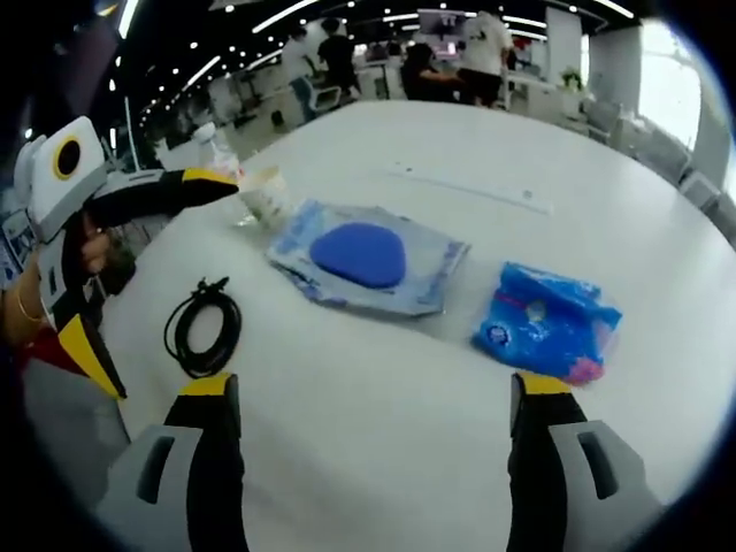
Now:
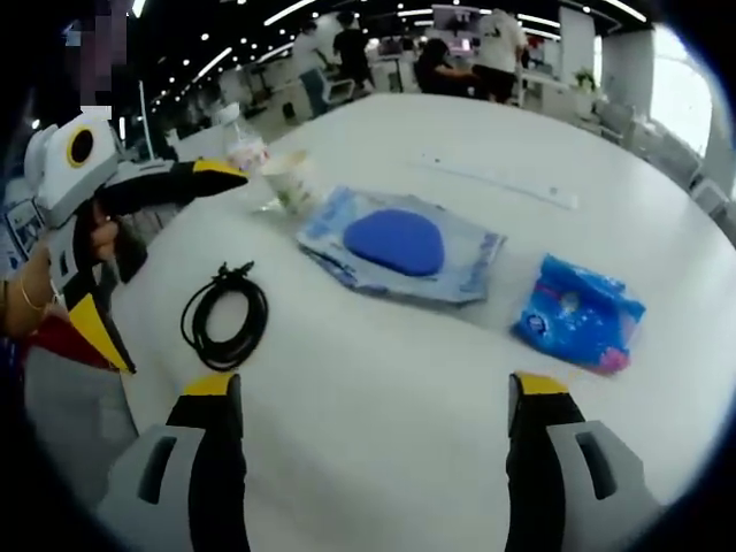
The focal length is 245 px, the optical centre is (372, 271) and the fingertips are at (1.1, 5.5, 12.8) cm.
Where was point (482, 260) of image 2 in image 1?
[442, 271]
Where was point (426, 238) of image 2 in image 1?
[388, 250]
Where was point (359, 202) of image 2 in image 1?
[327, 216]
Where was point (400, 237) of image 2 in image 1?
[363, 250]
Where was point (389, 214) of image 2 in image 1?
[355, 227]
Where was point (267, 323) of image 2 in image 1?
[240, 335]
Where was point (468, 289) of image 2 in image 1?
[426, 301]
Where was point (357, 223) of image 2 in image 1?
[324, 237]
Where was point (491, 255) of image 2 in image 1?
[452, 266]
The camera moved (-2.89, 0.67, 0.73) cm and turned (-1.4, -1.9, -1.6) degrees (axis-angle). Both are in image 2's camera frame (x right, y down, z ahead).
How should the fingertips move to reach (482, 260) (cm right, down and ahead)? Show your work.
In image 1: (442, 271)
Lens distortion: too large to triangulate
Depth by eye ≈ 20.7 cm
Right of the camera ≈ 10.0 cm
Down from the camera ≈ -1.0 cm
Offset = (right, down, depth) - fingertips = (10.0, -1.0, 20.7) - (1.1, 5.5, 12.8) = (8.9, -6.5, 7.9) cm
Between the fingers? no
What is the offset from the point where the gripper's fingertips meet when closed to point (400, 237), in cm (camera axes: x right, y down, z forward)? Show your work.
In image 1: (363, 250)
Lens distortion: small
Corrected for the turn = (363, 250) rotated by (1.4, 1.9, 1.6) degrees = (372, 244)
Parallax in x = 372 - 400 = -28 px
Pixels from centre = 372 - 372 = 0 px
Depth = (focal length * move right - pixels from centre * move ahead) / parallax = (245 * (-2.89) - 0 * 0.73) / (-28) = (-708.05 - 0) / (-28) = -708.05 / (-28) = 25.3 cm
Right of the camera = (x - centre x) * depth / focal length = (400 - 372) * 25.3 / 245 = 2.9 cm
Down from the camera = (y - centre y) * depth / focal length = (237 - 271) * 25.3 / 245 = -3.5 cm
Offset = (right, down, depth) - fingertips = (2.9, -3.5, 25.3) - (1.1, 5.5, 12.8) = (1.8, -9.0, 12.5) cm
Between the fingers? no
